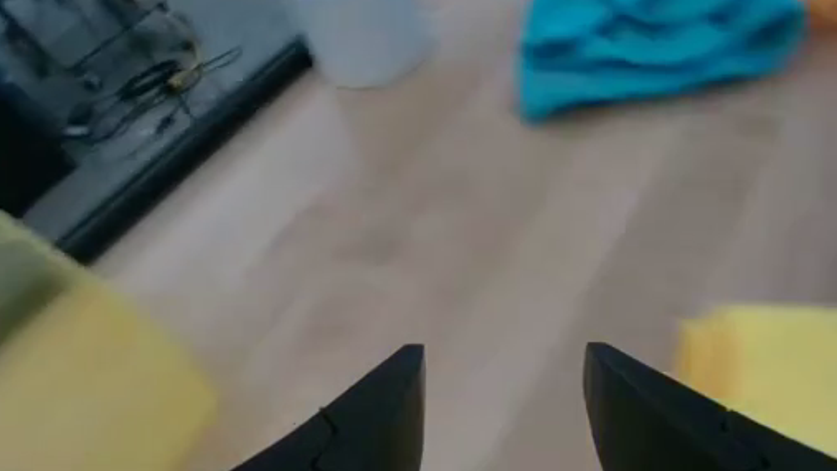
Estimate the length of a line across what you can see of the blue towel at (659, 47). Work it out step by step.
True span ≈ 16.3 cm
Endpoints: (522, 47), (798, 47)
Span in the image = 798 − 522 = 276 px
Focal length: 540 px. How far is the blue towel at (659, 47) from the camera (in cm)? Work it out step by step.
Distance = focal length × true span / span in the image = 540 × 16.3 / 276 = 31.9 cm
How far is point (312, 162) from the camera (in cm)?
36.4
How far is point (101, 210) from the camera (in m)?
0.362
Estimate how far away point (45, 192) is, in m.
2.015
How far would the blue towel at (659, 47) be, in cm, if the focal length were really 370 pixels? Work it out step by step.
Distance = focal length × true span / span in the image = 370 × 16.3 / 276 = 21.9 cm
